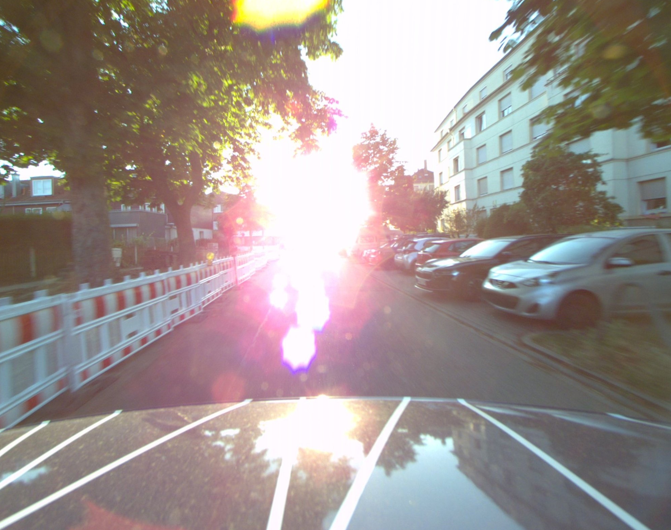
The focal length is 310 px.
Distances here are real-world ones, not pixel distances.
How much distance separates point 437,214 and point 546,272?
28.2 metres

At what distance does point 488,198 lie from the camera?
29150mm

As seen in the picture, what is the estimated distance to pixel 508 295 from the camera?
559 centimetres

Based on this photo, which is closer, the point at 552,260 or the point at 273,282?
the point at 552,260

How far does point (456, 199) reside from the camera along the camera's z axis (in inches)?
1354

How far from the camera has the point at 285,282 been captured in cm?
1236

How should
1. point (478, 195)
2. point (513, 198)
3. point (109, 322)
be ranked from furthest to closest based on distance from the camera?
1. point (478, 195)
2. point (513, 198)
3. point (109, 322)

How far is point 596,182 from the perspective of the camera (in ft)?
49.7

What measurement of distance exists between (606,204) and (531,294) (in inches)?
549

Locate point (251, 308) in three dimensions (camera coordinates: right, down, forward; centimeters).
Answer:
(-216, 109, 762)

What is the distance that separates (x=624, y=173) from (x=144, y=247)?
27.2m

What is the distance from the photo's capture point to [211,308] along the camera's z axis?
25.9 ft

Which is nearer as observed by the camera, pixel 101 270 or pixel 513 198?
pixel 101 270

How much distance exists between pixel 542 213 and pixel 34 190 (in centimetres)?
4195

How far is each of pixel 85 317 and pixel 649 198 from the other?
22.9 metres

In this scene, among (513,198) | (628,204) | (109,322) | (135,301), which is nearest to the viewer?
(109,322)

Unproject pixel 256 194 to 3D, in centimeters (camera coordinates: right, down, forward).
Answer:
(-703, -616, 2578)

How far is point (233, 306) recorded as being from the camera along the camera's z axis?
8099 millimetres

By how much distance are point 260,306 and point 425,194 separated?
86.4 feet

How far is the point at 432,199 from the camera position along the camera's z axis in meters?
31.0

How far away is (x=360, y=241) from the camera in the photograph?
22.5m

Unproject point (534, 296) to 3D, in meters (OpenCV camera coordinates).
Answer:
(3.12, 0.49, 5.33)

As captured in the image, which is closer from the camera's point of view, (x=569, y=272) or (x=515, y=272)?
(x=569, y=272)
